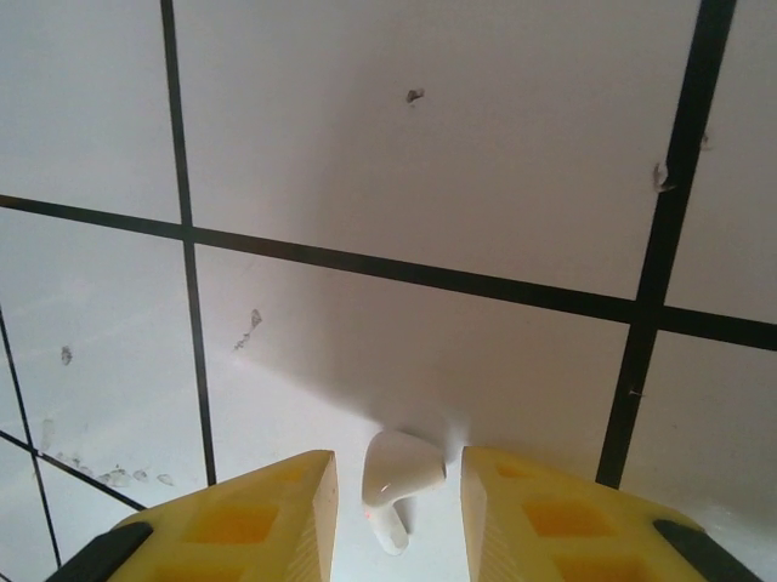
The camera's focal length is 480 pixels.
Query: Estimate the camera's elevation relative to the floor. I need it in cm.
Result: 8.1 cm
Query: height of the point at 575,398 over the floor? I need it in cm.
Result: 0.0 cm
